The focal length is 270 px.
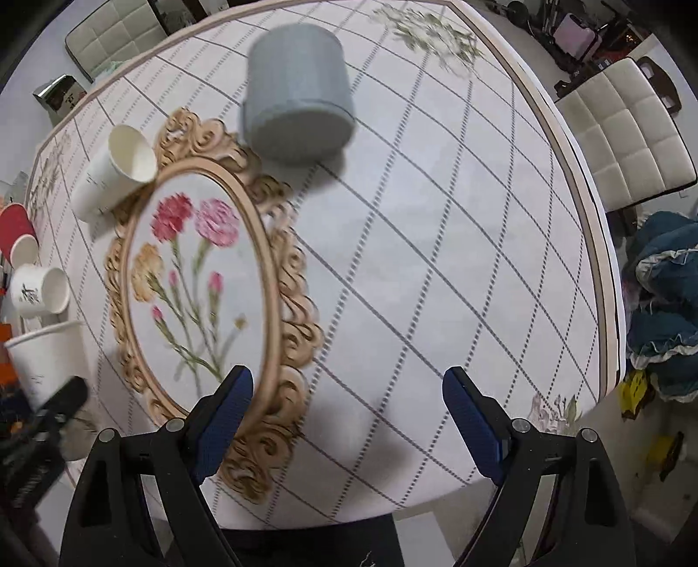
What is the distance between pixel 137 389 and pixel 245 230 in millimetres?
190

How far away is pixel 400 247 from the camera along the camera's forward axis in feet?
0.662

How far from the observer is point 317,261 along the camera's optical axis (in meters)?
0.200

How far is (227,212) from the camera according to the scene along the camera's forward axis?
19.8cm

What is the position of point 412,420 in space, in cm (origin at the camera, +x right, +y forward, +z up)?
(5.3, 19.9, -10.1)

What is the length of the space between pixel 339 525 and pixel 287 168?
13.22 inches

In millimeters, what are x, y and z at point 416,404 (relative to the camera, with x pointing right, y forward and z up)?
(56, 200, -87)

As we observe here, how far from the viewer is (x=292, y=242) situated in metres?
0.199

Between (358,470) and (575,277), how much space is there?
286mm

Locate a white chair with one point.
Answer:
[624,131]

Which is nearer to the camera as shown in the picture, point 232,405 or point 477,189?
point 232,405

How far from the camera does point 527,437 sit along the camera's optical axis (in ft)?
0.203

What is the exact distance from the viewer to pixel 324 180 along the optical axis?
0.661 feet

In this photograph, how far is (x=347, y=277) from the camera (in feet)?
0.657

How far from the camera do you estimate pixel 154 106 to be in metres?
0.197

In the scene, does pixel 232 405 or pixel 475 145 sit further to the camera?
pixel 475 145

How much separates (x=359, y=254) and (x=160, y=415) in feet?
0.777

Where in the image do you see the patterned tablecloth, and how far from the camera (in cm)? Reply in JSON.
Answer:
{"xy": [436, 262], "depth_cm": 20.2}
